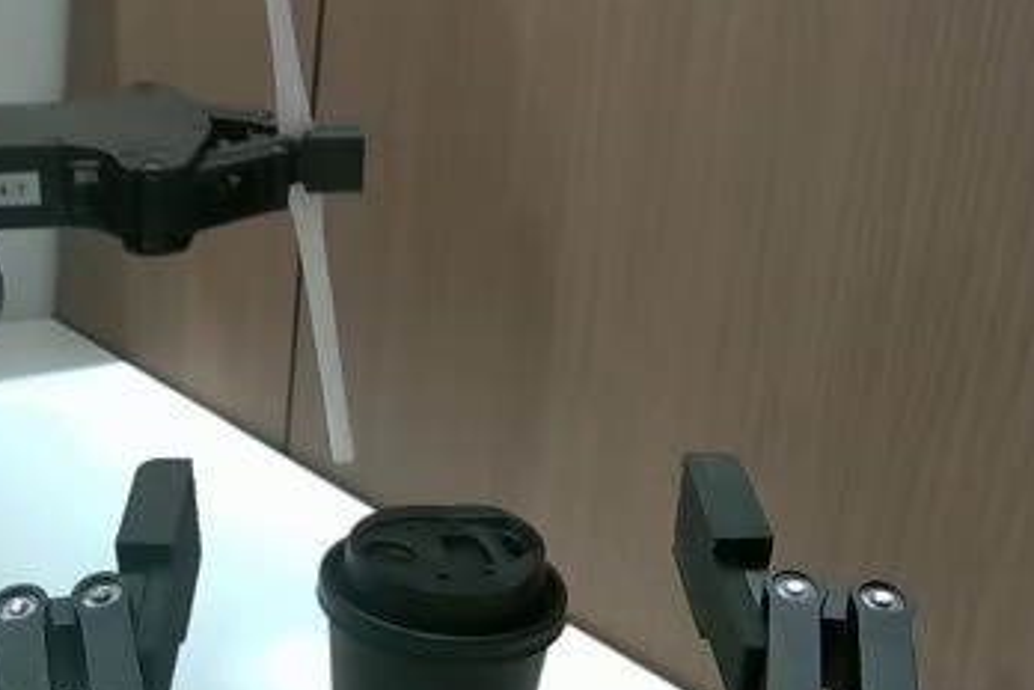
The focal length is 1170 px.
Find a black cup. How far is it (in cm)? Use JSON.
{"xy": [441, 599], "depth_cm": 38.5}
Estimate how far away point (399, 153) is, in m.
0.68
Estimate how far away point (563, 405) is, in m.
0.59
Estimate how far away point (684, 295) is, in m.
0.53
